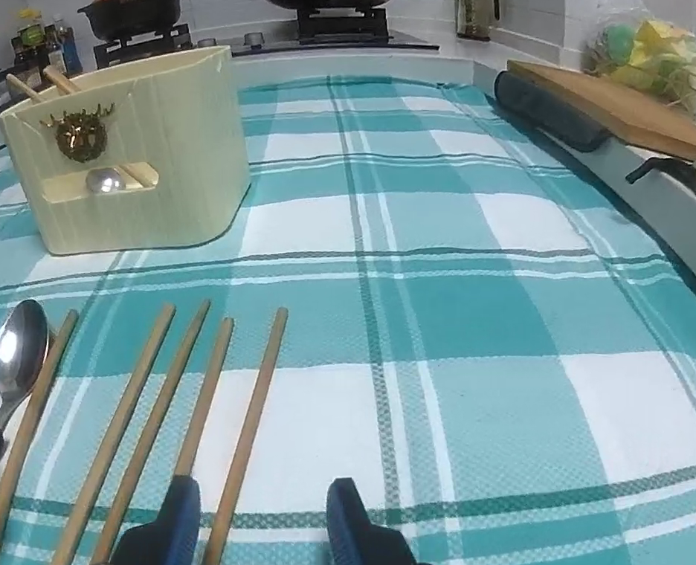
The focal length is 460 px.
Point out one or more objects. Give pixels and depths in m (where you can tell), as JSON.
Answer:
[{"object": "cream utensil holder", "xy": [127, 173], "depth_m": 0.267}, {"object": "stove", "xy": [343, 29], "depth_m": 0.852}, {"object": "wooden cutting board", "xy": [634, 112]}]

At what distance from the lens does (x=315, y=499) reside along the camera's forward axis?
0.506ft

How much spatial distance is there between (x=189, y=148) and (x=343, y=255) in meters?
0.12

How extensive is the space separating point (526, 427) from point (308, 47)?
0.74 m

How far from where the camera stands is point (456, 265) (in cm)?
27.8

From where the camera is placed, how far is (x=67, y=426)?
0.18 metres

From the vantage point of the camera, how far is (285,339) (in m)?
0.23

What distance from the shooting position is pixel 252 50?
0.73 meters

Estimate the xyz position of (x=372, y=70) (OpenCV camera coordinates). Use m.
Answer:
(0.052, -0.342, 0.680)

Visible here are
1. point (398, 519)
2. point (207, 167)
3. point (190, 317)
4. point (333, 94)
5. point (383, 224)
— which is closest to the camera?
point (398, 519)

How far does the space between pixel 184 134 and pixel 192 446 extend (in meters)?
0.19

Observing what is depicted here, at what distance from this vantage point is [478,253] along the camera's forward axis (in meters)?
0.29

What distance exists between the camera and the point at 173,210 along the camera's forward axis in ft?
0.93

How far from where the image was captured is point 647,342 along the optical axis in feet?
0.74

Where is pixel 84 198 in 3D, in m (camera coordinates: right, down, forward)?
(-0.177, -0.066, 0.276)

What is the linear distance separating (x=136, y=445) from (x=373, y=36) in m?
0.90

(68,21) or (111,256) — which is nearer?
(111,256)

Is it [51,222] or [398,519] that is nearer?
[398,519]
